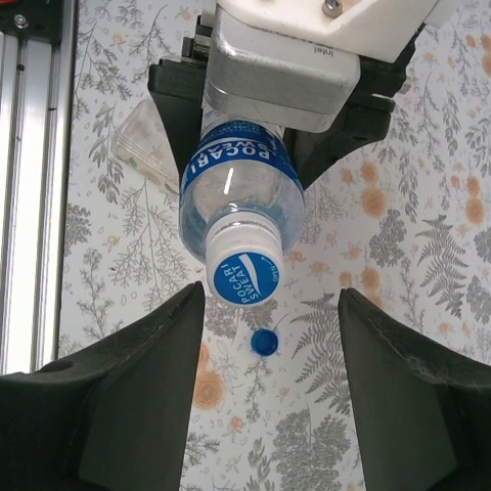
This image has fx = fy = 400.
Does `assert z(the small blue cap @ [264, 340]) <= z(the bottle @ [243, 209])` pass, with z the distance along the camera's optical axis?

no

If a photographer sorted just the small blue cap @ [264, 340] and the bottle @ [243, 209] into near and far layers, would the small blue cap @ [264, 340] go in the foreground or the background?

the background

Picture a shutter sliding up over the image from the bottom. Which gets covered first: the bottle @ [243, 209] or the small blue cap @ [264, 340]?

the small blue cap

